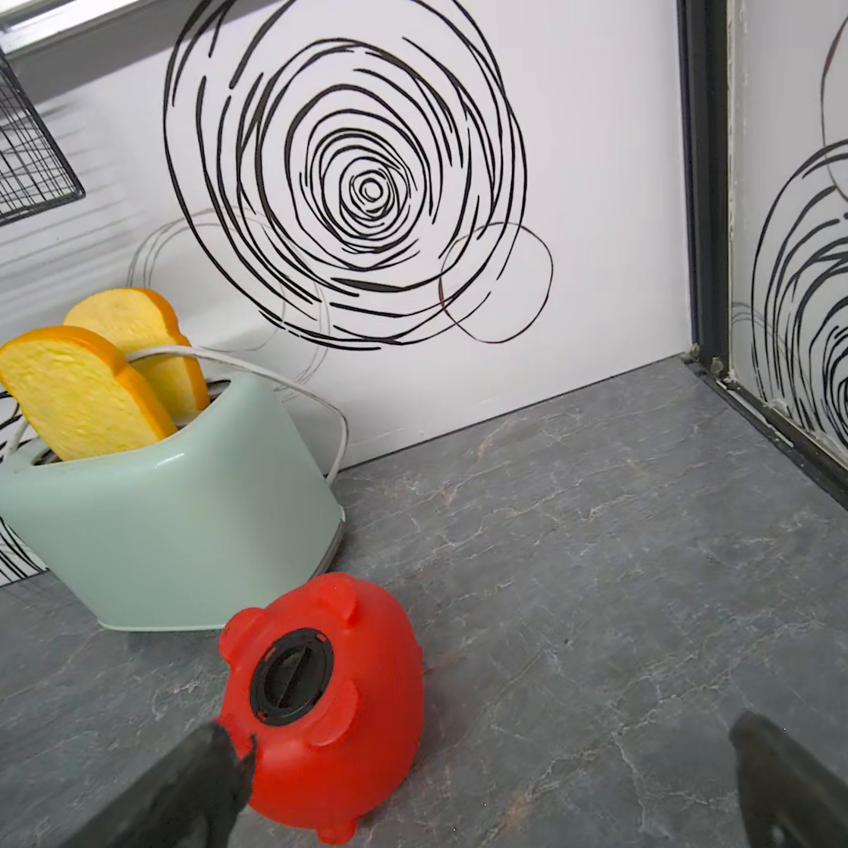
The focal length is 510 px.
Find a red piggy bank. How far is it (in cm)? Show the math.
Pixel: (324, 655)
Edge pixels: (222, 708), (422, 708)
Size in pixels = 422 − 222 = 200 px
Physical size ≈ 9.7 cm
Depth = focal length × physical size ÷ size in pixels = 510 × 9.7 ÷ 200 = 24.7 cm
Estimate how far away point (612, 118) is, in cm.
47.2
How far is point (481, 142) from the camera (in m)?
0.472
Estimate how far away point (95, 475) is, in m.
0.327
